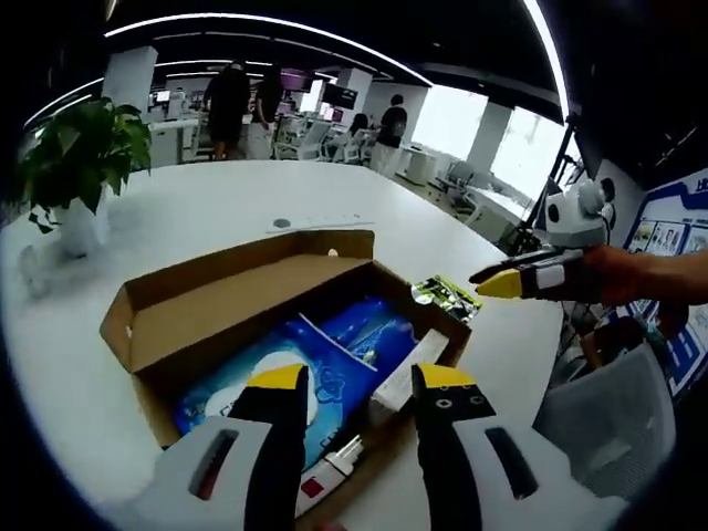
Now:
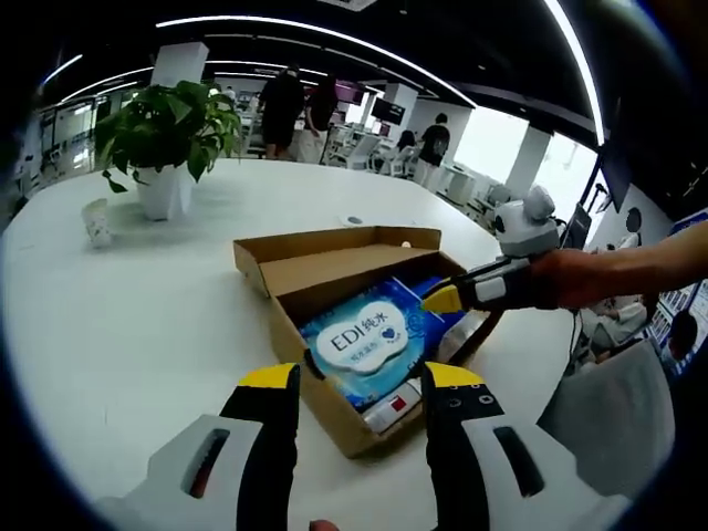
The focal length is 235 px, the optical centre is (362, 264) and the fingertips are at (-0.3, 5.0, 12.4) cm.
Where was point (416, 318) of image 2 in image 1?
[331, 373]
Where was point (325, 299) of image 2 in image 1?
[207, 357]
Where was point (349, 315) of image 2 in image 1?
[241, 376]
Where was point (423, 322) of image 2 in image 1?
[341, 378]
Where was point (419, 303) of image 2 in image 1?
[339, 349]
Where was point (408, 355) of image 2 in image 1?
[320, 429]
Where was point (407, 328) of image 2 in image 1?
[319, 388]
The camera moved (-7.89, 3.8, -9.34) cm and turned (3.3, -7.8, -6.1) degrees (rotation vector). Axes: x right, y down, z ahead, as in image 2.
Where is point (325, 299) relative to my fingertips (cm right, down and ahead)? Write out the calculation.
Same point in image 1: (207, 357)
Lens distortion: too large to triangulate
Depth by eye ≈ 25.7 cm
Right of the camera = (x - centre x) * depth / focal length = (325 - 362) * 25.7 / 235 = -4.0 cm
Down from the camera = (y - centre y) * depth / focal length = (299 - 264) * 25.7 / 235 = 3.8 cm
Offset = (right, down, depth) - fingertips = (-4.0, 3.8, 25.7) - (-0.3, 5.0, 12.4) = (-3.7, -1.2, 13.3) cm
Would closing now pinch that exact spot? no
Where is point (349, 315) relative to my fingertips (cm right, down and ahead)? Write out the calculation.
Same point in image 1: (241, 376)
Lens distortion: too large to triangulate
Depth by eye ≈ 27.0 cm
Right of the camera ≈ -1.6 cm
Down from the camera ≈ 6.1 cm
Offset = (right, down, depth) - fingertips = (-1.6, 6.1, 27.0) - (-0.3, 5.0, 12.4) = (-1.3, 1.1, 14.6) cm
Would closing now pinch that exact spot? no
